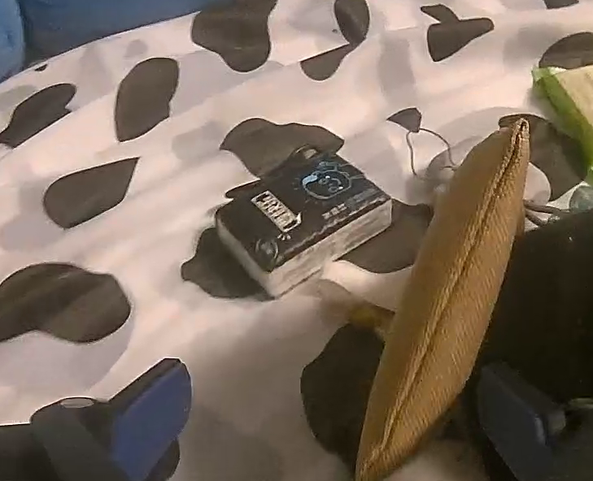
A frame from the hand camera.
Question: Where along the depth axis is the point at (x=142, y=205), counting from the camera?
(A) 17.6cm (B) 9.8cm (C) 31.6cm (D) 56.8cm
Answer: C

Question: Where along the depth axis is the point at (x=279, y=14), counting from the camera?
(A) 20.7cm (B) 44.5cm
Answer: B

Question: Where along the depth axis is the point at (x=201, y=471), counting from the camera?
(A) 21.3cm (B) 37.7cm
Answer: A

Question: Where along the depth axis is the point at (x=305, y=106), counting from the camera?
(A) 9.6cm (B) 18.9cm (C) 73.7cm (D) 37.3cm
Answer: D

